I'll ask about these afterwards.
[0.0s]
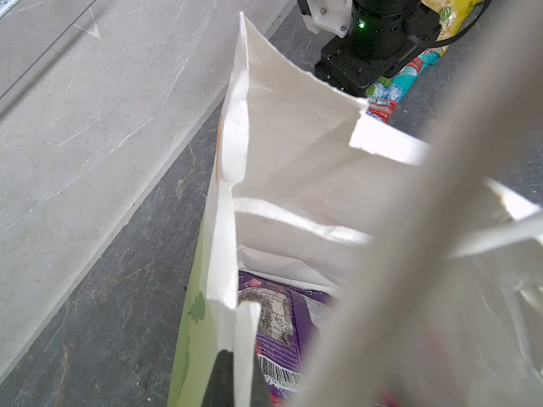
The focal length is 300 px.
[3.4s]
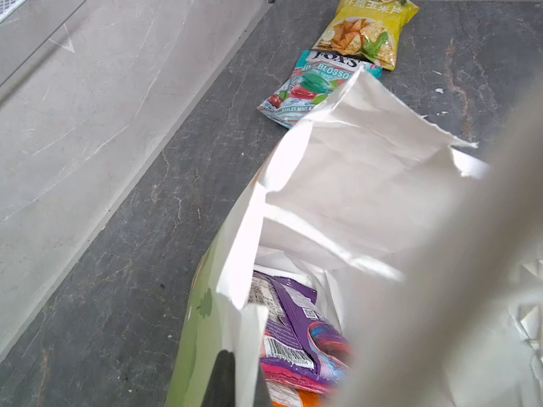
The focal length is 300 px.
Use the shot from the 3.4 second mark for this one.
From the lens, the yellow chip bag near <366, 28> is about 0.48m away.
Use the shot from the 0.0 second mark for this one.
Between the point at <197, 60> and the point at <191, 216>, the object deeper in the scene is the point at <197, 60>.
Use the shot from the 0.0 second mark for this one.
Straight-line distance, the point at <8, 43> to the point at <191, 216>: 0.29m.
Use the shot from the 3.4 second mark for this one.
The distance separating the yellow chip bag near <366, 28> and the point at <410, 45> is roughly 0.08m.
